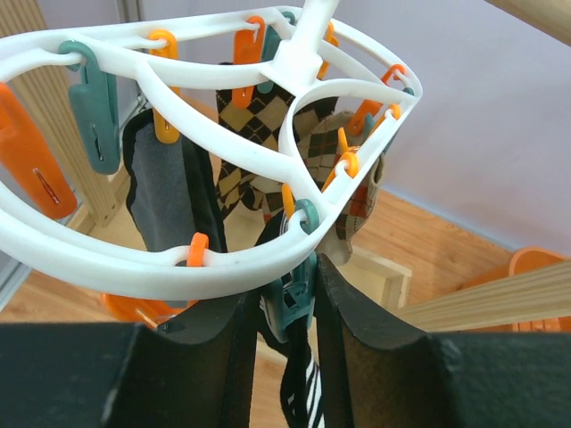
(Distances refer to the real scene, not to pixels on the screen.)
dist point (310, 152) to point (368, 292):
38.7 cm.
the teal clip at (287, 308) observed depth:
13.2 cm.
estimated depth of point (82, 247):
8.4 cm.
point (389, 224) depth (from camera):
75.4 cm.
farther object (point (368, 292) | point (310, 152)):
Point (368, 292).
